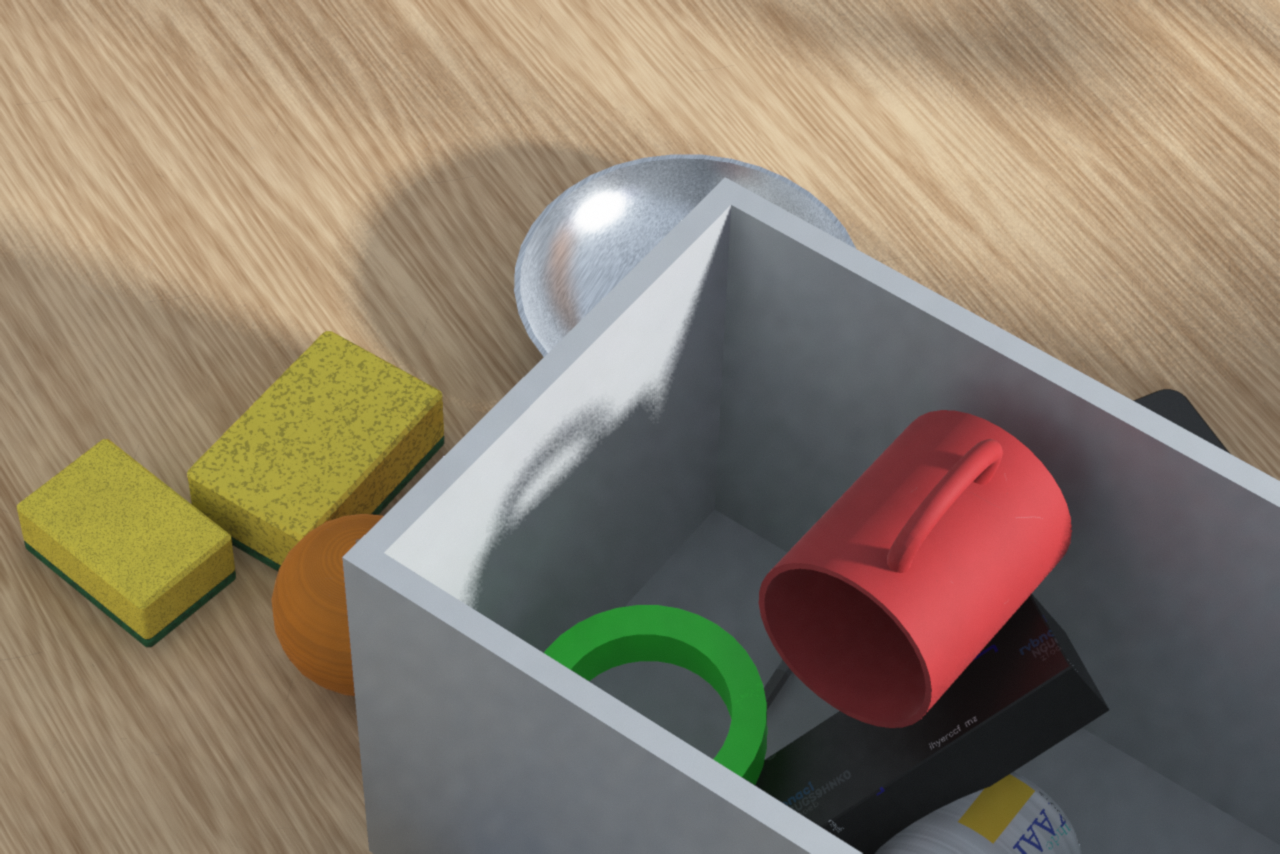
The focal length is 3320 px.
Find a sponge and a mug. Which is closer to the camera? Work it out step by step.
Sponge: pixel (318, 448), depth: about 158.2 cm
Mug: pixel (920, 559), depth: about 133.4 cm
Compare the depths: 133.4 < 158.2
Closer: mug
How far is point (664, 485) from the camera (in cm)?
153.8
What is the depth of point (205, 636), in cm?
156.1
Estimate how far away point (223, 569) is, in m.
1.566
